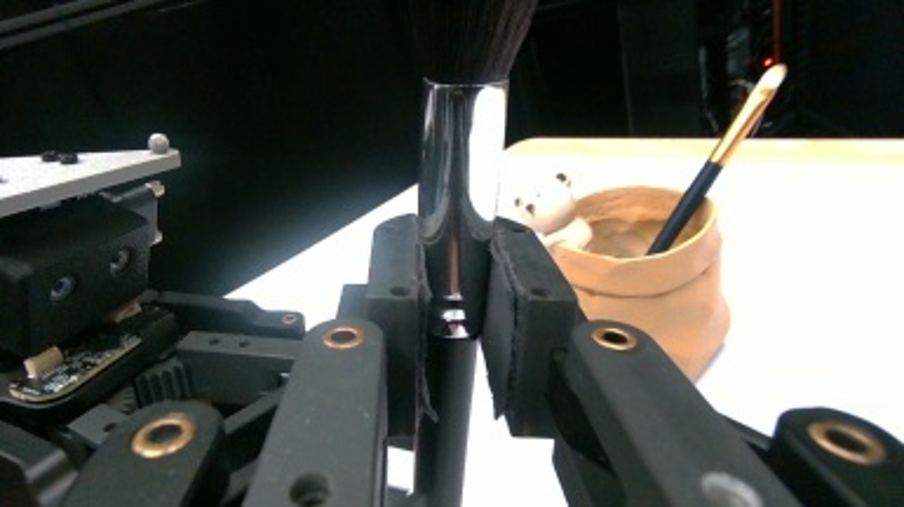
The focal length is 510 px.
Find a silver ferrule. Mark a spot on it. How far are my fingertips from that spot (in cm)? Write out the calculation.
Where the fingertips would meet: at (445, 269), depth ≈ 11.2 cm
Silver ferrule: at (466, 106), depth ≈ 8.0 cm
Forward = object depth - fingertip depth = 8.0 - 11.2 = -3.2 cm
Right of the fingertips ≈ 0.1 cm
Down from the fingertips ≈ -2.7 cm
Total distance = sqrt(forward^2 + right^2 + down^2) = sqrt((-3.2)^2 + 0.1^2 + (-2.7)^2) = 4.2 cm
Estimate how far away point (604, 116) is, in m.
1.411
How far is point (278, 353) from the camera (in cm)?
15.8
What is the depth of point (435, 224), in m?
0.088
